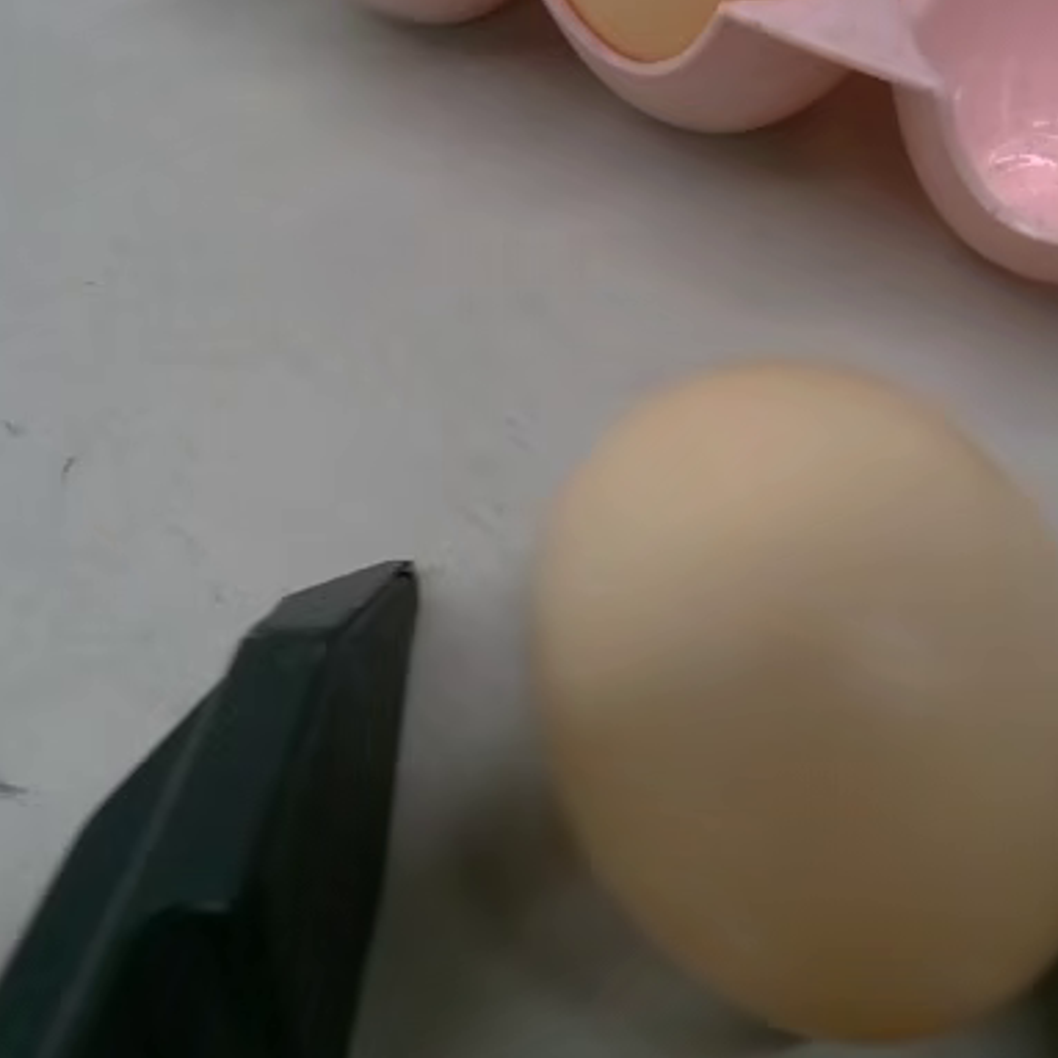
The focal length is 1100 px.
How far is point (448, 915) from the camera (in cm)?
8.6
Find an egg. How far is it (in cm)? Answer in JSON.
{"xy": [821, 686], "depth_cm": 6.1}
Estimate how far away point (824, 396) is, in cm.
7.2
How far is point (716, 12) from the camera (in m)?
0.098
